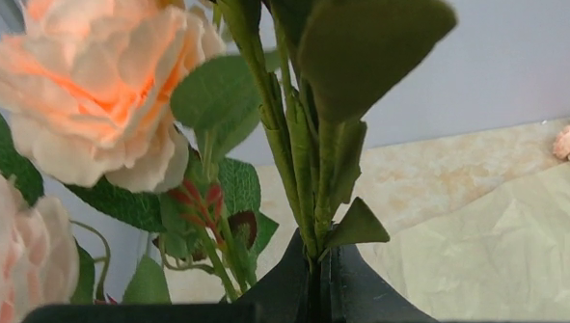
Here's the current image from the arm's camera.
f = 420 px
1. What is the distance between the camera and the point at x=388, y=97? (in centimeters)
Its depth is about 59.0 centimetres.
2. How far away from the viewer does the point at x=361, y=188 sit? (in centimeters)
The camera is 60.4 centimetres from the point at x=361, y=188.
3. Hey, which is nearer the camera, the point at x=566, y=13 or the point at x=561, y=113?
the point at x=566, y=13
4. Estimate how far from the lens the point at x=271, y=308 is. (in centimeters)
Roughly 7.8 centimetres.
